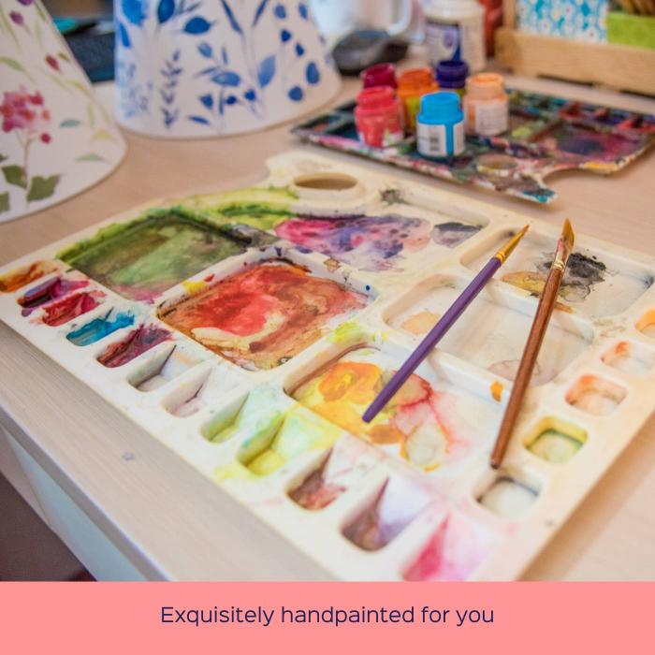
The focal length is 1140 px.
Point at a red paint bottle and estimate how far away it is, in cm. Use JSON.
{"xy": [378, 117], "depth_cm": 104.8}
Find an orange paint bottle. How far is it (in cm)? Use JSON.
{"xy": [414, 93], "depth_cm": 106.9}
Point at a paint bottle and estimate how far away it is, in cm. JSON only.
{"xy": [440, 125], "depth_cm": 100.1}
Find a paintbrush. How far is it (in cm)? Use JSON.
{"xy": [534, 342], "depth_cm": 73.9}
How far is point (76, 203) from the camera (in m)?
1.036
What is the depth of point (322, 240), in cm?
91.6
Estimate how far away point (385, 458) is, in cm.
69.9
